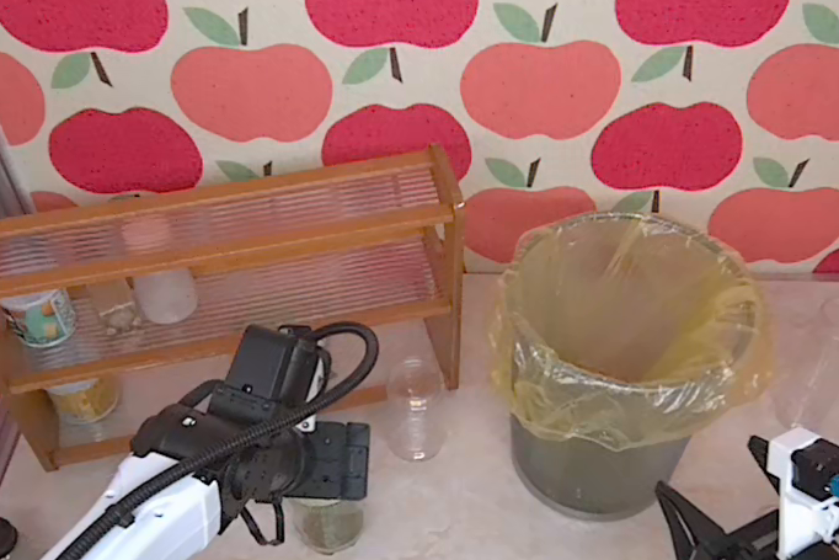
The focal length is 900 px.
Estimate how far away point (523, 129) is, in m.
1.102
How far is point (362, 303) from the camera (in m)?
1.003
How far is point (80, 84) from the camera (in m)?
1.043
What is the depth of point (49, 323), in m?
0.937
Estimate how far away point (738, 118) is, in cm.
109.8
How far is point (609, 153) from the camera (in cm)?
112.6
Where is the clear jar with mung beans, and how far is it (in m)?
(415, 385), 0.993 m
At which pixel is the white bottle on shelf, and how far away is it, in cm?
(166, 296), 97.1 cm
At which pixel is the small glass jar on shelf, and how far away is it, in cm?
(124, 326), 96.4 cm
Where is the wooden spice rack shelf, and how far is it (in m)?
(54, 308), 0.930 m
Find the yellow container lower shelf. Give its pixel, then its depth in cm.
(90, 399), 102.3 cm
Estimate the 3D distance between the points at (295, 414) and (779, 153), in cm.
76.6
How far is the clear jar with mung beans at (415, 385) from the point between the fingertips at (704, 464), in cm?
35.6
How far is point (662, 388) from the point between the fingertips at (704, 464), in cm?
7.7
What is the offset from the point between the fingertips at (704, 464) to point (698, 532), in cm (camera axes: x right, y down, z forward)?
-2.9, 4.1, -7.8
